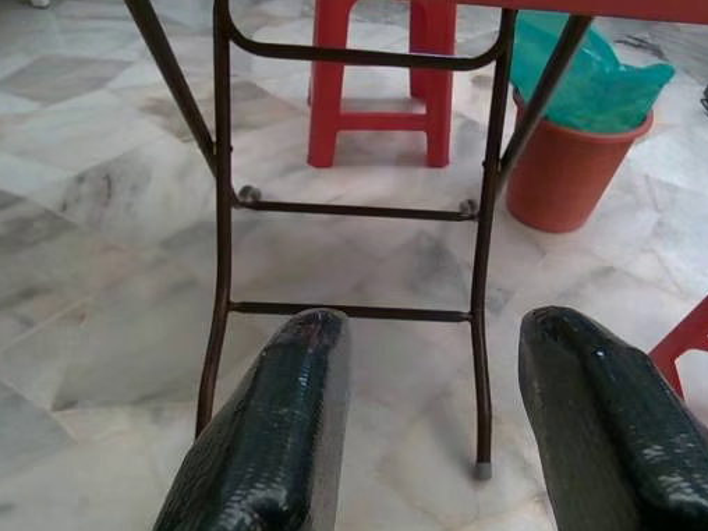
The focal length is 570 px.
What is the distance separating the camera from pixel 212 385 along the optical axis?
794 millimetres

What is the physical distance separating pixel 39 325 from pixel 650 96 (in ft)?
3.724

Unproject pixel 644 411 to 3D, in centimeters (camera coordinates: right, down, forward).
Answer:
(3.4, 1.7, 6.2)

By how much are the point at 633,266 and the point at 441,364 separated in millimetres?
489

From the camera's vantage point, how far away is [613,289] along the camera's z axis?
1.074 m

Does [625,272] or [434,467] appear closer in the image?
[434,467]

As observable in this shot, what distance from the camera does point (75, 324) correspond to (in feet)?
3.221

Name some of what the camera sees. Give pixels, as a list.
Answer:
- orange rubbish bin [573,163]

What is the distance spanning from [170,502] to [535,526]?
2.732 ft

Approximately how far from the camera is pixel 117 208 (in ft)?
3.895

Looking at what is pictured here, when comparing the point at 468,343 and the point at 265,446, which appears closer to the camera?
the point at 265,446

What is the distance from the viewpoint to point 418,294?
3.391 feet

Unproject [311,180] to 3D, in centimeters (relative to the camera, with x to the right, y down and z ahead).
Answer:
(-9.3, -18.9, 126.5)

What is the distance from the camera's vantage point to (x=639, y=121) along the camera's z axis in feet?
3.322

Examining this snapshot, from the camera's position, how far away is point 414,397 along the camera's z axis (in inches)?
35.59

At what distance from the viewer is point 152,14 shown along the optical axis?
1.863ft

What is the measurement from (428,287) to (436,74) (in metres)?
0.483

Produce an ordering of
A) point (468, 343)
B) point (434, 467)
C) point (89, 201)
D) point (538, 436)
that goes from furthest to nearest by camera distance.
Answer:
point (89, 201) → point (468, 343) → point (434, 467) → point (538, 436)
